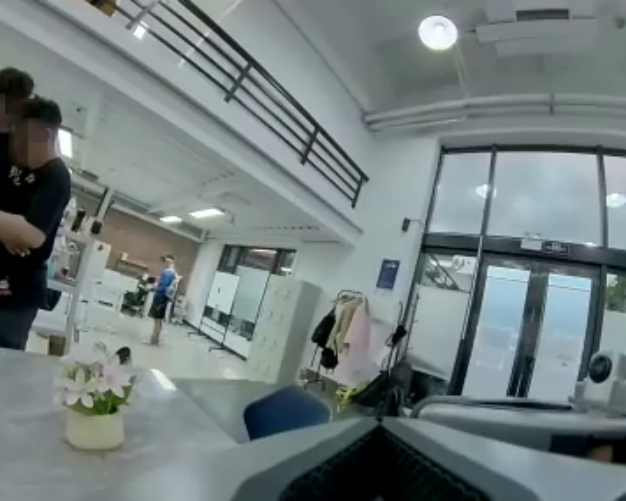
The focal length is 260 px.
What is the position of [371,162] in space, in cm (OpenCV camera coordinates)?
(103.4, -164.7, 478.3)

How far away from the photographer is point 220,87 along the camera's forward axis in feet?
9.167

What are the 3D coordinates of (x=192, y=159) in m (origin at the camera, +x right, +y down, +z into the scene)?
(-1.641, -1.244, 3.577)

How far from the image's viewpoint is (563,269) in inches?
96.64

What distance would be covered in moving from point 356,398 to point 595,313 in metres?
3.218

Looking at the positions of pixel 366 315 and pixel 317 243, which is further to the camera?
pixel 317 243

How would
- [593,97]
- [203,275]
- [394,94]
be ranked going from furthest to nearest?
[203,275]
[394,94]
[593,97]

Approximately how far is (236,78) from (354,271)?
305.0 cm

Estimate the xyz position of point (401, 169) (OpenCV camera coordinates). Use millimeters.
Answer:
(1450, -1412, 4303)

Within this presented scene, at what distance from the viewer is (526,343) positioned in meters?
2.430

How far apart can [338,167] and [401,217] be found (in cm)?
129.4

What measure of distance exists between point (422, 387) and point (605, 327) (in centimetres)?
254.6

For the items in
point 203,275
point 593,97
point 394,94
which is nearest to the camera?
point 593,97

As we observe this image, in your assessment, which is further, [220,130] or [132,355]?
[132,355]

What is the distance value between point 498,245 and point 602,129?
248.9 centimetres

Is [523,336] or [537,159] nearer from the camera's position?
[523,336]

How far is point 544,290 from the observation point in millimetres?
2522

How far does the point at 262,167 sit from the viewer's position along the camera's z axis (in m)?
3.075

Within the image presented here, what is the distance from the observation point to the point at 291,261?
5.426 m

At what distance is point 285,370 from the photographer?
12.675 ft

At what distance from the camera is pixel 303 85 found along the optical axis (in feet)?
12.101

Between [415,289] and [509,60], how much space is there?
3.862 m

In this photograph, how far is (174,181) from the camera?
14.627 feet
